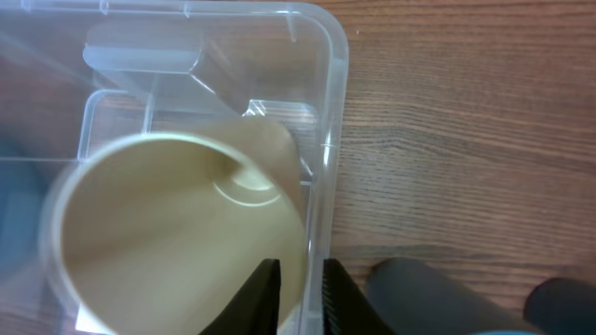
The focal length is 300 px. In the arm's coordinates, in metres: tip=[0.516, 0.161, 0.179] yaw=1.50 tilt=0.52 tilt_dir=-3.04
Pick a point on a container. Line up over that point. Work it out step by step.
Container: pixel (121, 69)
Spot straight below the gripper: (305, 248)
Error right in the image: about -0.138 m
Error up in the image: about 0.113 m
Image right, in the arm's axes = (cos(yaw), sin(yaw)) = (cos(1.50), sin(1.50)) = (0.071, 0.997)
Image up, in the arm's axes = (-sin(yaw), cos(yaw)) = (-0.997, 0.071)
Move = error right * image right + error up * image up = -0.138 * (0.071, 0.997) + 0.113 * (-0.997, 0.071) = (-0.122, -0.130) m
New position = tip + move = (0.516, 0.161) + (-0.122, -0.130) = (0.394, 0.031) m
Length of the move = sqrt((-0.122)^2 + (-0.130)^2) = 0.178 m
Lined up to begin with (within 0.02 m)? 0.178 >= 0.02, so no
